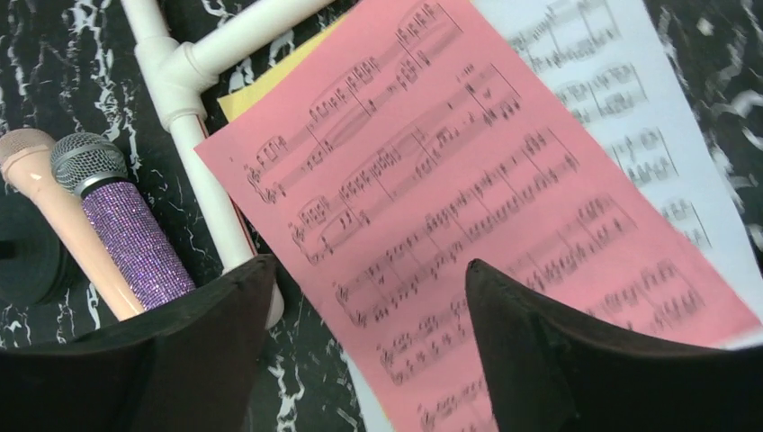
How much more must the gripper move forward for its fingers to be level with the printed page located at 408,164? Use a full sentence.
Looking down the gripper's axis, the fingertips are behind the printed page located at 408,164 by 0.114 metres.
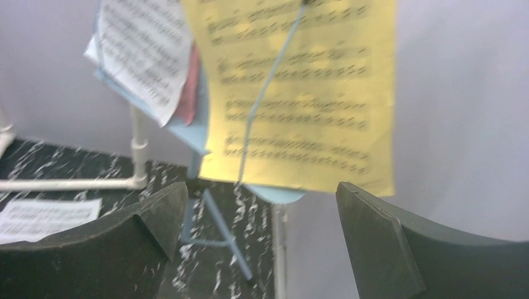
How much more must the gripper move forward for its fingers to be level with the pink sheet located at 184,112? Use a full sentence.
Looking down the gripper's axis, the fingertips are behind the pink sheet located at 184,112 by 0.190 metres.
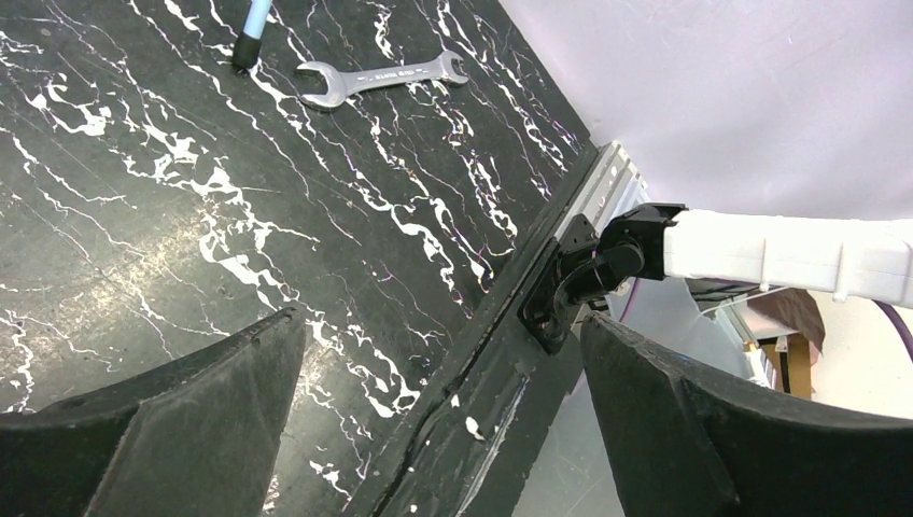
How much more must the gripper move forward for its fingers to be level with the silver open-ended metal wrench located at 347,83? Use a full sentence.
Looking down the gripper's axis, the fingertips are behind the silver open-ended metal wrench located at 347,83 by 0.334 metres.
